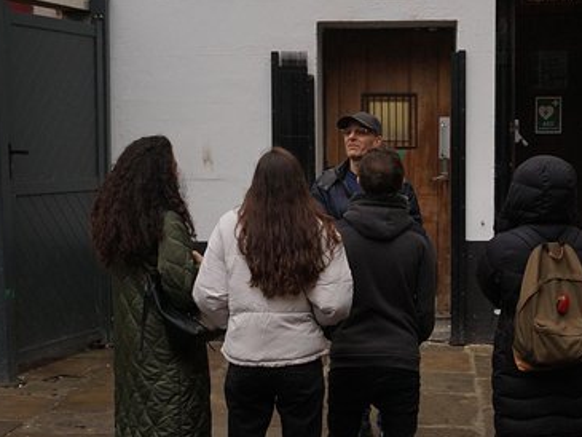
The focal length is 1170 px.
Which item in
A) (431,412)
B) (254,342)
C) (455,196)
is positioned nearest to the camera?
(254,342)

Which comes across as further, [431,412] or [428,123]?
[428,123]

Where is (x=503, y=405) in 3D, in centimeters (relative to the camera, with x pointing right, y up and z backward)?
(89, -79, -485)

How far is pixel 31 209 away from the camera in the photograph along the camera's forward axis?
8322mm

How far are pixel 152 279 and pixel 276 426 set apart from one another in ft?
7.51

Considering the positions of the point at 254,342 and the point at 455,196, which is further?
the point at 455,196

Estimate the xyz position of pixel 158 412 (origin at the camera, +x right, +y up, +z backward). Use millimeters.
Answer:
(-555, -815, -4943)

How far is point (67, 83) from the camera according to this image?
8.79 metres

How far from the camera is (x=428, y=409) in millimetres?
7244

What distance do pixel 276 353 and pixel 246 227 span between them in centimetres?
51

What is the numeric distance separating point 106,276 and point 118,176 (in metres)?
4.33

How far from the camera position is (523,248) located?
4.78 meters

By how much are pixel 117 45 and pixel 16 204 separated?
5.67ft

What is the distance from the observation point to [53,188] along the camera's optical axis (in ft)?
28.1

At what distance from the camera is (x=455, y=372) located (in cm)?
818

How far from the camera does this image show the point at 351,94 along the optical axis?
9.49 meters

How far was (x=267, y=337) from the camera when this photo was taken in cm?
458

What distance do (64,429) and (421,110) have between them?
4070mm

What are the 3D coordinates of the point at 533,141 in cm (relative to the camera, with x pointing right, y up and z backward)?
(206, 66, -984)

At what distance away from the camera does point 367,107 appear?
374 inches

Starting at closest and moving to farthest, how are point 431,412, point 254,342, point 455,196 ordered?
point 254,342
point 431,412
point 455,196

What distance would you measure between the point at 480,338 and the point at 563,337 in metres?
4.44

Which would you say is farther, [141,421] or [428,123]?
[428,123]
